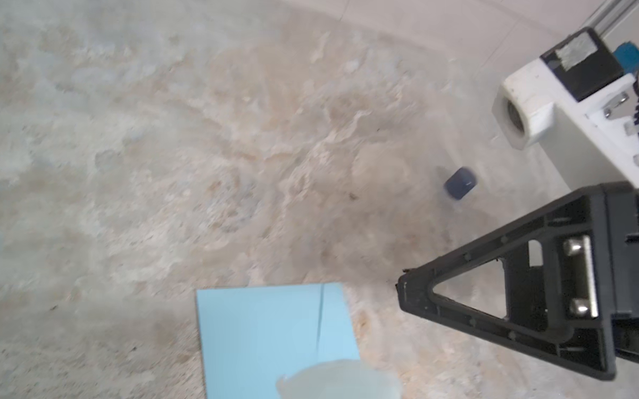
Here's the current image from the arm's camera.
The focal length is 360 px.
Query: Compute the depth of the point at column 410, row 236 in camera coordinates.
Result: Approx. 34.5 cm
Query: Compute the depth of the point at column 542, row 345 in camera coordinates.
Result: Approx. 13.2 cm
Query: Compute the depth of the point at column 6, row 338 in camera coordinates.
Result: Approx. 17.7 cm
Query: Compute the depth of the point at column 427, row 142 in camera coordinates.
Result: Approx. 45.3 cm
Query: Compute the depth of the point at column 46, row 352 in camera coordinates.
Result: Approx. 17.9 cm
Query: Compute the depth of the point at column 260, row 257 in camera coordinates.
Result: Approx. 26.4 cm
